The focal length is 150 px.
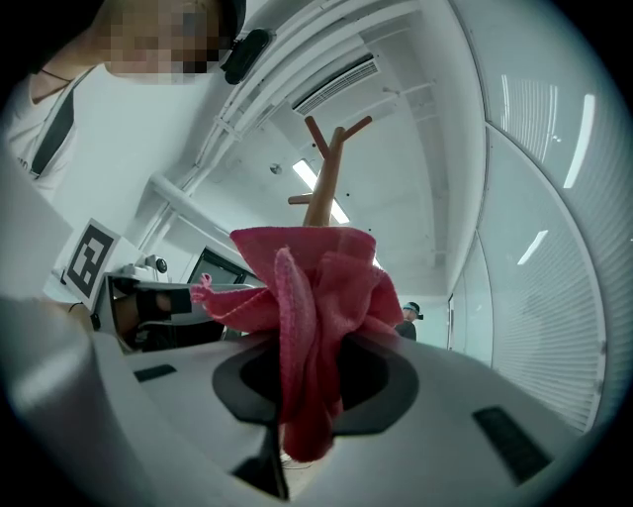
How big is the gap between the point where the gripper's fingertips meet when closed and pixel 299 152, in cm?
237.0

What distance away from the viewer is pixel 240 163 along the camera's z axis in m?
2.21

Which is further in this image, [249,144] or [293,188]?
[293,188]

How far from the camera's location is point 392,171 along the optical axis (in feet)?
6.35

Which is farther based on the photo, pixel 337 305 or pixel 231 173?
pixel 231 173

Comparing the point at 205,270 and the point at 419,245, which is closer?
the point at 205,270

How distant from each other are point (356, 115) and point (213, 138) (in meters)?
1.69

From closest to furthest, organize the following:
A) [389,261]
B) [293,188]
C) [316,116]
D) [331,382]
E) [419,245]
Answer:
[331,382] → [316,116] → [293,188] → [419,245] → [389,261]

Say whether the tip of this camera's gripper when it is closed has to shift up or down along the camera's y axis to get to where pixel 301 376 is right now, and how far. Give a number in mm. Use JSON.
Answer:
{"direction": "down", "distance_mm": 23}

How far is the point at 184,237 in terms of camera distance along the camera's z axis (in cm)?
174.7

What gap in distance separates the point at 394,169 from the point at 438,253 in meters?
2.46

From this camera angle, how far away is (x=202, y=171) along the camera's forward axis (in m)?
1.61

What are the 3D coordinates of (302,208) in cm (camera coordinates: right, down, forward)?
(-32.3, -89.5, 295.6)

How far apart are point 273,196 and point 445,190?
121.88 inches

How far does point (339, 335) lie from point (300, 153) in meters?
2.40

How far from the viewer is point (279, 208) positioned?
9.769 feet

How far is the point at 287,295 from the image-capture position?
0.247 feet

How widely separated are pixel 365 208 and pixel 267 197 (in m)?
1.91

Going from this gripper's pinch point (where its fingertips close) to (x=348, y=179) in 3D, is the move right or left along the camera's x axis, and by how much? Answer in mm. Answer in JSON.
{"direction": "right", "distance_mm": 507}

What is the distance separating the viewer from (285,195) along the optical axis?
2721mm

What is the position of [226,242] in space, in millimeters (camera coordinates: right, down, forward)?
(-1448, -163, 2158)

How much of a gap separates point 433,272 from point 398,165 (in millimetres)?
3298

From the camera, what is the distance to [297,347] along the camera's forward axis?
0.247ft

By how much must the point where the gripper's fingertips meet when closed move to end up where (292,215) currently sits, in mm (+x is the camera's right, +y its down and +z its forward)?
(-559, -866, 3089)

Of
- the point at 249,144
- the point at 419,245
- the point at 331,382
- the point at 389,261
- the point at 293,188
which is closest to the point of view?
the point at 331,382

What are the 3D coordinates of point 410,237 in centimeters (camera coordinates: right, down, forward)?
(208.1, -34.0, 302.0)

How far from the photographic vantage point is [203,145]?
4.404 ft
